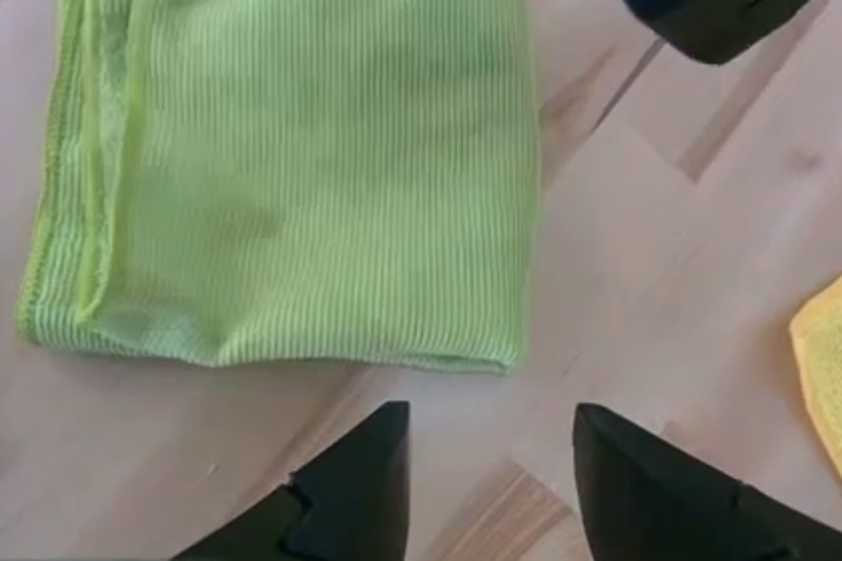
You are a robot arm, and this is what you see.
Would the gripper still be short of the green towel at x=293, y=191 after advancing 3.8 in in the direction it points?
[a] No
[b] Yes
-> b
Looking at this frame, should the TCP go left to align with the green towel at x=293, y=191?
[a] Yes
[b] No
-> a
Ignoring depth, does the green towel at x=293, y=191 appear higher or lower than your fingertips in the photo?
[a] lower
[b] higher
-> b
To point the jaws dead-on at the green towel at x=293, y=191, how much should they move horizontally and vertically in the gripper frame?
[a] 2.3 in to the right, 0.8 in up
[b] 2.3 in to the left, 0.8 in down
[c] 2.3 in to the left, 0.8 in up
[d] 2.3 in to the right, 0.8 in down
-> c
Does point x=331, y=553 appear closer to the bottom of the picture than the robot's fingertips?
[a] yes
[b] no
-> a
